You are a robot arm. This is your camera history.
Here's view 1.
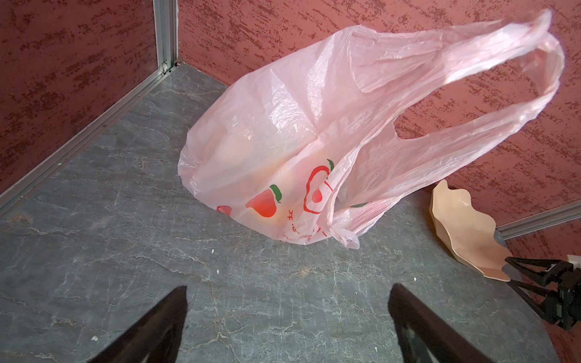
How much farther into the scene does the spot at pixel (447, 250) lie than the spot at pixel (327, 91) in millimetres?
329
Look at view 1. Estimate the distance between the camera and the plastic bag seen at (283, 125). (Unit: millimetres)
238
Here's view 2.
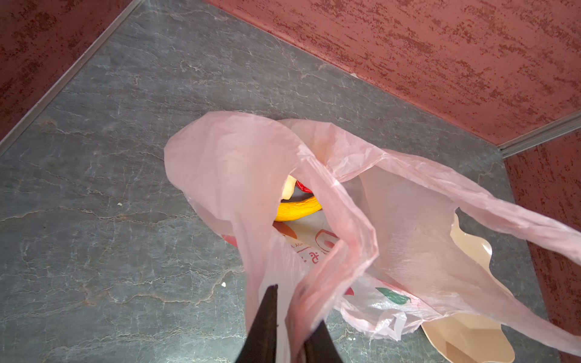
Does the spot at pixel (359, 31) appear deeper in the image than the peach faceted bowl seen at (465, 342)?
yes
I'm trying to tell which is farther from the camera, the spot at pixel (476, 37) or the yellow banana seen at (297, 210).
spot at pixel (476, 37)
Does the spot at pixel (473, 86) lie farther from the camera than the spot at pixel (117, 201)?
yes
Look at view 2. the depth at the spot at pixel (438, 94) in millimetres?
617
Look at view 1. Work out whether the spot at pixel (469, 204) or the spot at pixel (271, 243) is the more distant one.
spot at pixel (469, 204)
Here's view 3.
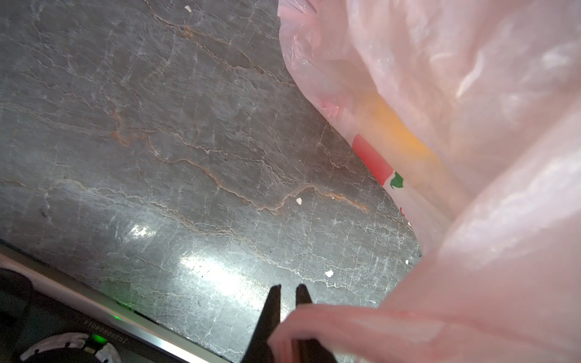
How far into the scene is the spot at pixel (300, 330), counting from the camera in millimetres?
67
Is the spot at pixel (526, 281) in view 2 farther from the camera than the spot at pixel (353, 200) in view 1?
yes
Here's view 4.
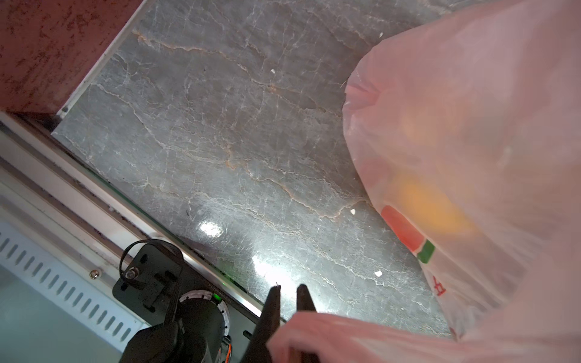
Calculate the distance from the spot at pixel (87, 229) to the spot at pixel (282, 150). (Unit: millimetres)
249
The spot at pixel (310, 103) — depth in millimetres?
254
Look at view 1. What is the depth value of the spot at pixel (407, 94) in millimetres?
130
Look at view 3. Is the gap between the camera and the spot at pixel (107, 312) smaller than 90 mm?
no
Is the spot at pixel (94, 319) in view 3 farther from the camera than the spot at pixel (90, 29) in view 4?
no
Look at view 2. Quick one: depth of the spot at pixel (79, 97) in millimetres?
336
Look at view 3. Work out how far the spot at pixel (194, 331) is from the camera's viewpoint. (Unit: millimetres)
181
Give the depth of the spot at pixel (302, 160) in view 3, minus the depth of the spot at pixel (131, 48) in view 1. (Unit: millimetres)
-198
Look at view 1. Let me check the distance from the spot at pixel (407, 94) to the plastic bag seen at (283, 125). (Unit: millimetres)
135
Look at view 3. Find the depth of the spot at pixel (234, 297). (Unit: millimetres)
190
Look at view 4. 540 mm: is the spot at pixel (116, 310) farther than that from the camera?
no
